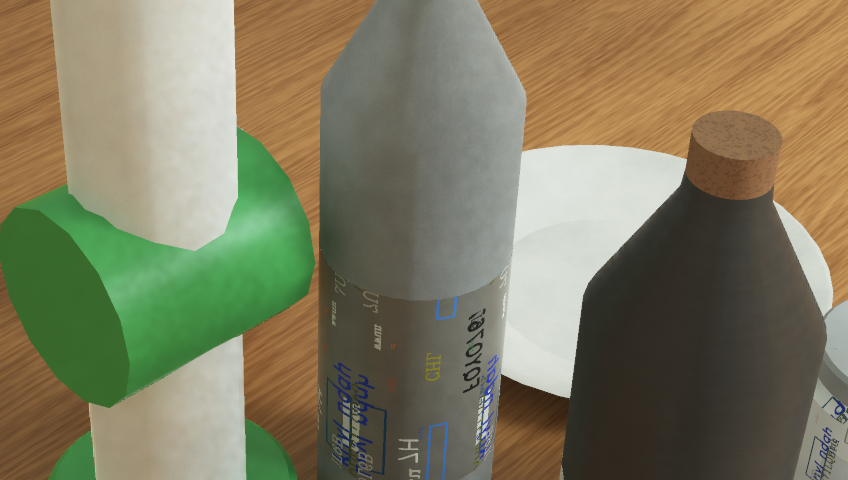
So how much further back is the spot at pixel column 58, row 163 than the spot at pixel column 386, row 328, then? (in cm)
33.0 centimeters

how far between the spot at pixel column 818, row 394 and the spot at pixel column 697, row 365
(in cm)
20.7 centimeters

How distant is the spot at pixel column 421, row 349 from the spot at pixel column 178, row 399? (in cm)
10.8 centimeters

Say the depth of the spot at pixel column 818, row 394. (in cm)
76.6 centimeters

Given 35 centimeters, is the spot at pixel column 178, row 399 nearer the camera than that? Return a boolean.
false

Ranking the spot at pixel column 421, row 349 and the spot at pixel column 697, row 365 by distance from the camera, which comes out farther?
the spot at pixel column 421, row 349

